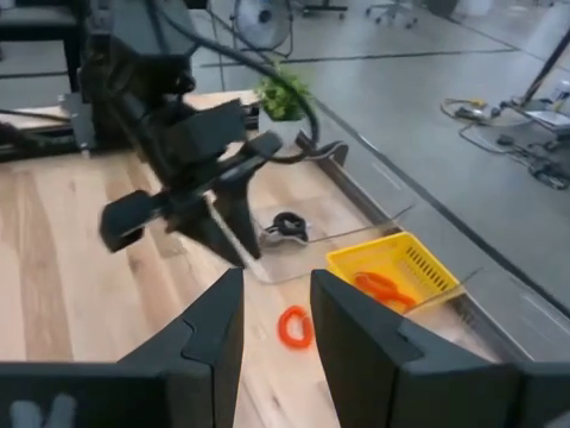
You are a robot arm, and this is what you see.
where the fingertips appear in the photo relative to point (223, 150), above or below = Below
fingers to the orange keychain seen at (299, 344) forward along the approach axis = 28.6 cm
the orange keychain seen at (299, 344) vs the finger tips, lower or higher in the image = Lower
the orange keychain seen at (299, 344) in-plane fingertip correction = Right: 6.0 cm, down: 25.3 cm
